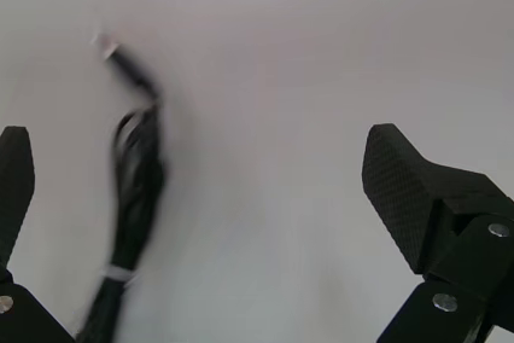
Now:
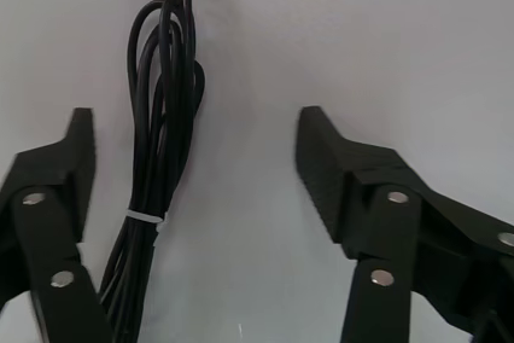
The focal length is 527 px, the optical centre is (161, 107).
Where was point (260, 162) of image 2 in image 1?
[229, 238]
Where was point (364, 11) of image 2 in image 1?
[311, 128]
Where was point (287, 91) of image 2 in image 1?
[253, 184]
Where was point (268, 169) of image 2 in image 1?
[235, 244]
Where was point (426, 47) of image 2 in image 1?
[355, 158]
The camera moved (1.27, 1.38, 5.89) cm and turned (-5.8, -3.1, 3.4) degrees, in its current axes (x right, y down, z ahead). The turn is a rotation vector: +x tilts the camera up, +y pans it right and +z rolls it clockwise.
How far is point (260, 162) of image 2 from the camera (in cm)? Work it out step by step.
Match in image 1: (229, 238)
Lens distortion: small
Without the rotation = (229, 238) rotated by (5.8, 3.1, -3.4) degrees = (263, 178)
Disparity in y = 178 - 162 = 16 px
Pixels from centre = 178 - 107 = 71 px
Depth = (focal length × move down - pixels from centre × move ahead) / disparity = (527 × 1.38 - 71 × 5.89) / 16 = (727.26 - 418.19) / 16 = 309.07 / 16 = 19.3 cm
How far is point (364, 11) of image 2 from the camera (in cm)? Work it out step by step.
Match in image 1: (311, 128)
Lens distortion: small
Without the rotation = (311, 128) rotated by (5.8, 3.1, -3.4) degrees = (342, 65)
Disparity in y = 65 - 11 = 54 px
Pixels from centre = 65 - 107 = -42 px
Depth = (focal length × move down - pixels from centre × move ahead) / disparity = (527 × 1.38 - (-42) × 5.89) / 54 = (727.26 - (-247.38)) / 54 = 974.64 / 54 = 18.0 cm
